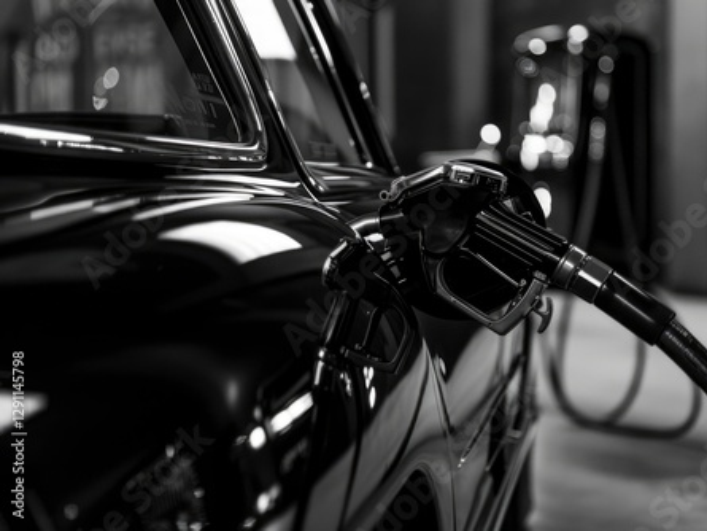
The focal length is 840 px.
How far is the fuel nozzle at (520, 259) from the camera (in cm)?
66.3
